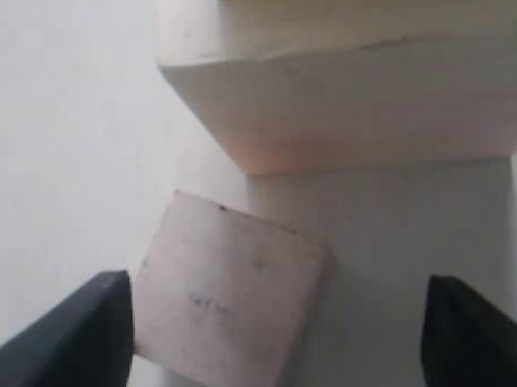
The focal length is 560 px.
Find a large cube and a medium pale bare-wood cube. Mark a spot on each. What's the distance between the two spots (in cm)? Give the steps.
Large cube: at (445, 66), depth ≈ 10.1 cm
Medium pale bare-wood cube: at (226, 285), depth ≈ 12.6 cm
Offset in the image plane ≈ 6.1 cm
Depth offset = 12.6 - 10.1 = 2.5 cm
Total distance = √(offset in the image plane² + depth offset²) = √(6.1² + 2.5²) = 6.6 cm
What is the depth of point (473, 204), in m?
0.161
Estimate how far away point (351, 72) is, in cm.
10.1
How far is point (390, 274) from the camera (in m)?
0.159
